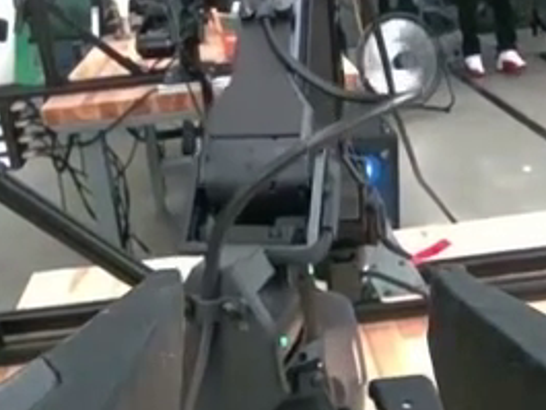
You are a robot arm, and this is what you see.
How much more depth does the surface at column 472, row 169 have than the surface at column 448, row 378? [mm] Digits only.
3069
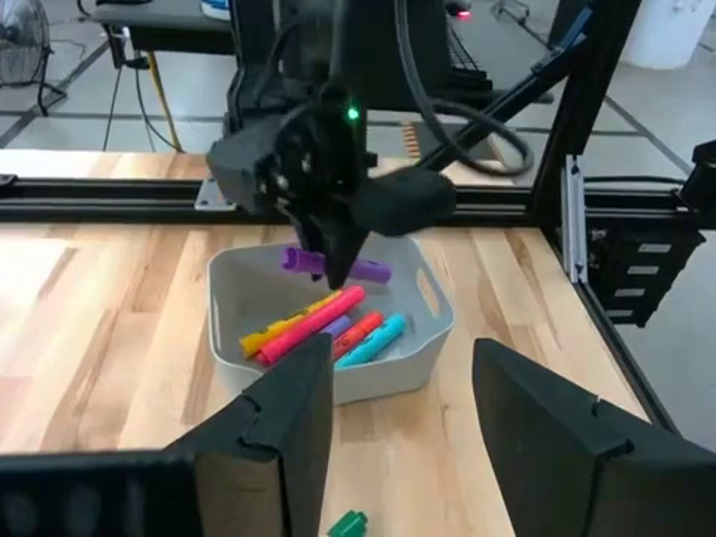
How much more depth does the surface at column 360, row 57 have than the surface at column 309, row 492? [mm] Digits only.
159
